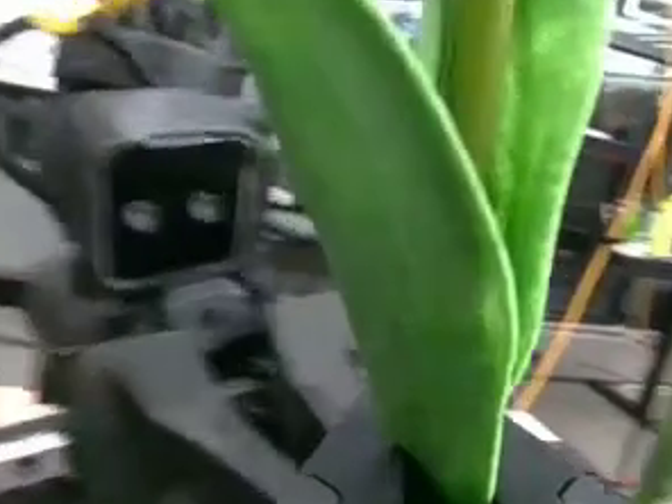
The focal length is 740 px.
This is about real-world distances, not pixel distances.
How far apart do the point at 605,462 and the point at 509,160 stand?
9.512ft

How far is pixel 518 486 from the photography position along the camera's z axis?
0.071 metres

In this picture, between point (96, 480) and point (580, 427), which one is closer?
point (96, 480)

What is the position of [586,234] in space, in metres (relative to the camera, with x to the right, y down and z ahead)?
(0.826, -0.055, 2.398)

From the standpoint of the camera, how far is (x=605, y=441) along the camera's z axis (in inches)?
113.06

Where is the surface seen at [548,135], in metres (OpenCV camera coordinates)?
(0.024, -0.013, 0.081)

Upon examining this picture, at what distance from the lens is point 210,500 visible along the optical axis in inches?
5.87

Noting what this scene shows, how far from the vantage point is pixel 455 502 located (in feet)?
0.267

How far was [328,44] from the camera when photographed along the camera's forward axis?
70mm

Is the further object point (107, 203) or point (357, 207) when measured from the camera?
point (107, 203)

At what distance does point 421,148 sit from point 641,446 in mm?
3187

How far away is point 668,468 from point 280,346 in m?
0.199

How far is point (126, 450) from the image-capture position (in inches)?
6.40

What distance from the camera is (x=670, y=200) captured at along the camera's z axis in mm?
2870

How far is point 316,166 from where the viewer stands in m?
0.075

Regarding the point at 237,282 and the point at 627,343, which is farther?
the point at 627,343

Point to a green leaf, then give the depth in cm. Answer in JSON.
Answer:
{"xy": [446, 448], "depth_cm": 7.9}
